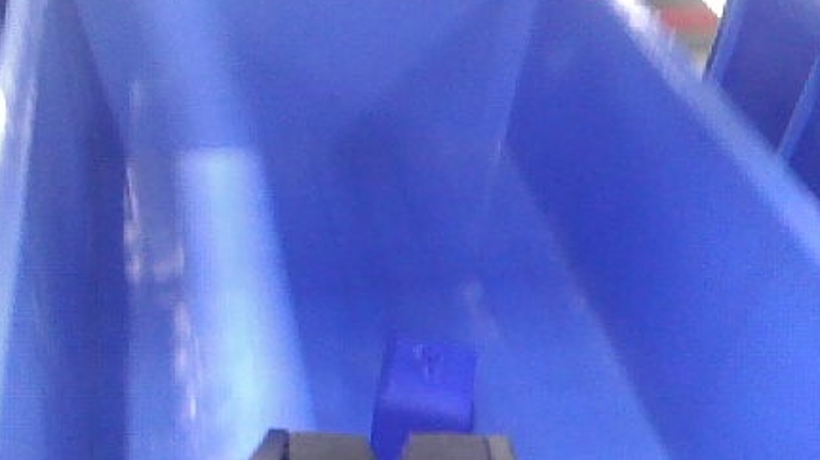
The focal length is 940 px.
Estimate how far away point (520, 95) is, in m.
0.677
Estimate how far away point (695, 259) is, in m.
0.469
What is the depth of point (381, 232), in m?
0.634
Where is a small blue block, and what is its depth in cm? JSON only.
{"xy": [427, 388], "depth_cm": 43.2}
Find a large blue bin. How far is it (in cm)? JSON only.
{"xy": [261, 170], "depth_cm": 67.1}
